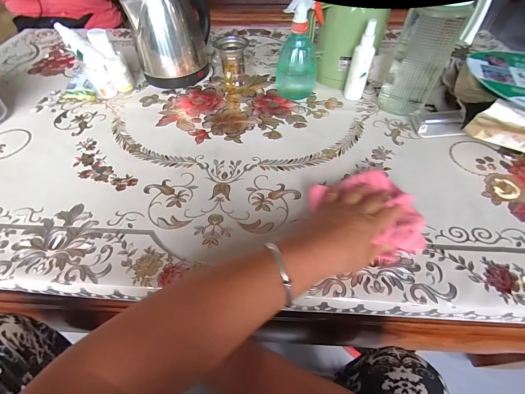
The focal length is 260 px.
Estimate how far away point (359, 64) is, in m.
0.478
